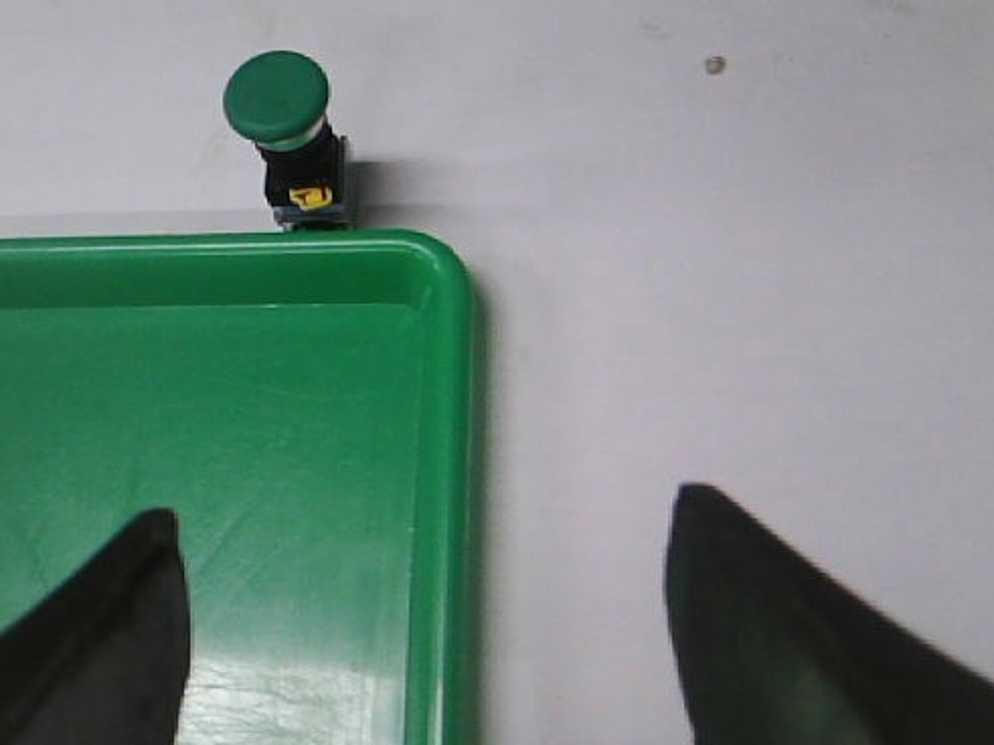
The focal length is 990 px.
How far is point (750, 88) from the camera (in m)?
0.42
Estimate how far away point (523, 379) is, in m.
0.37
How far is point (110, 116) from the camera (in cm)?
45.4
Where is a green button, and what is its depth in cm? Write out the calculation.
Position in the image: (280, 92)
Endpoints: (232, 78), (321, 116)
Span in the image = sqrt((321 - 232)**2 + (116 - 78)**2) = 97 px
Actual span ~ 3.6 cm
Depth = focal length * actual span / span in the image = 990 * 3.6 / 97 = 36.7 cm
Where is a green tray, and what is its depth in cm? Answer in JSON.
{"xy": [27, 393], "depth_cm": 39.6}
